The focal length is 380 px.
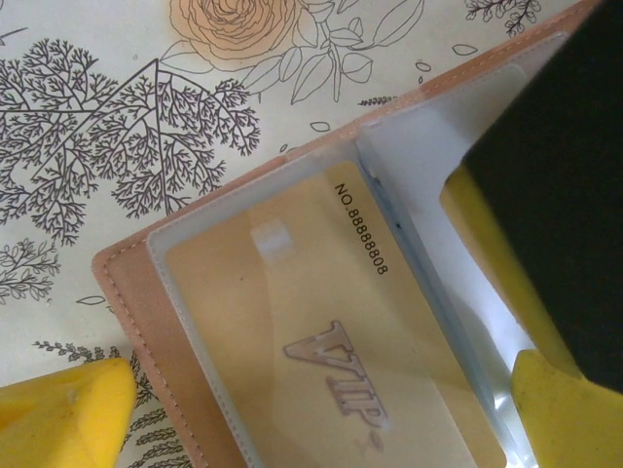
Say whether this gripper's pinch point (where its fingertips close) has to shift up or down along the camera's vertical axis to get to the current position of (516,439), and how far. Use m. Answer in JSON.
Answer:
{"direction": "down", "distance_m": 0.018}

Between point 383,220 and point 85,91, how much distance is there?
3.71 inches

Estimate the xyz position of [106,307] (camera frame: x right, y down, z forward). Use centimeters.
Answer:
(-5.8, 2.0, 10.5)

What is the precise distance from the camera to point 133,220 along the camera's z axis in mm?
107

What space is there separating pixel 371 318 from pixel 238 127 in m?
0.064

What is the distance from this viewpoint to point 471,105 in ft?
0.350

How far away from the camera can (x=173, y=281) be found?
9.6 cm

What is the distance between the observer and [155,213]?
10.7 centimetres

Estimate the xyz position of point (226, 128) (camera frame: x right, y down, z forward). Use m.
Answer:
(-0.025, -0.031, 0.109)

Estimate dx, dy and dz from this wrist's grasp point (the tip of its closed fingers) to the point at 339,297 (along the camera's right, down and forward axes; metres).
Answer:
(0.004, -0.019, 0.000)

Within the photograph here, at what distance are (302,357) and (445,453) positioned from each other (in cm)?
4.2

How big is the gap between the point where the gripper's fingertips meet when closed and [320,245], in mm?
32

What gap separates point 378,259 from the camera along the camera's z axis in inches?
3.74

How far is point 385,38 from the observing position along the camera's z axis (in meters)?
0.110

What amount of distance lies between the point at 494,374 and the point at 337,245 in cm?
5.4

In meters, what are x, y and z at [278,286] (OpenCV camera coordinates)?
(-0.009, 0.013, 0.094)

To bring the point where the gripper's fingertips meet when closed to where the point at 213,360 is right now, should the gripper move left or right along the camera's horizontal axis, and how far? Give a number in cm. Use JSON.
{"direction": "left", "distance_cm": 2.7}

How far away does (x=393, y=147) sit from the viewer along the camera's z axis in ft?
0.349

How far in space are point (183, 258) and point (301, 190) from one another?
35 mm

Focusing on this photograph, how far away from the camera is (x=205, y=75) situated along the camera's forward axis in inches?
4.33

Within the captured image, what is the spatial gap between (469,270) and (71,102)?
0.123 m

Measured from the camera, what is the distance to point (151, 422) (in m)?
0.102
